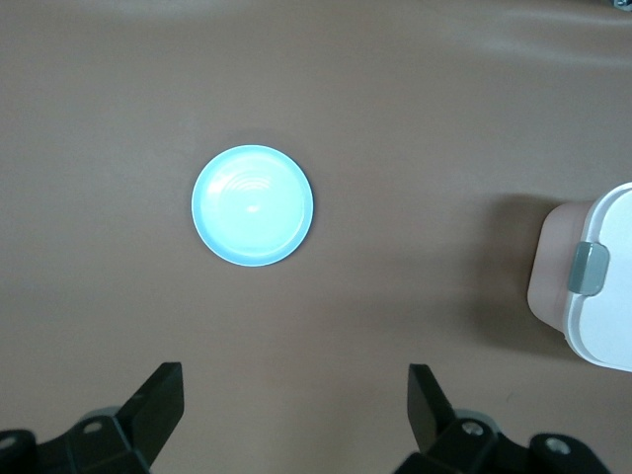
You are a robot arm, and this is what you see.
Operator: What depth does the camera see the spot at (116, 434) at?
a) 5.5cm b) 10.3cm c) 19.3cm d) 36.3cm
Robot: b
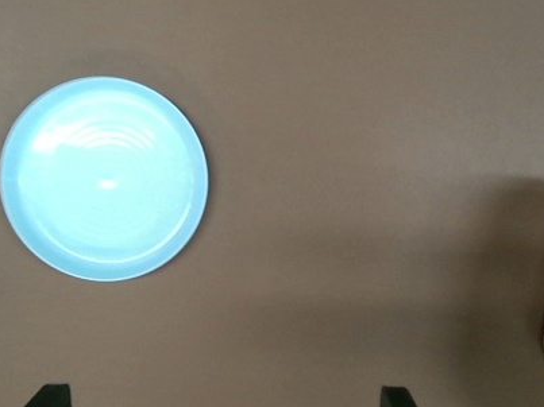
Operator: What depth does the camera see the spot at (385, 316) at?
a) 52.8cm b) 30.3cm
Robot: a
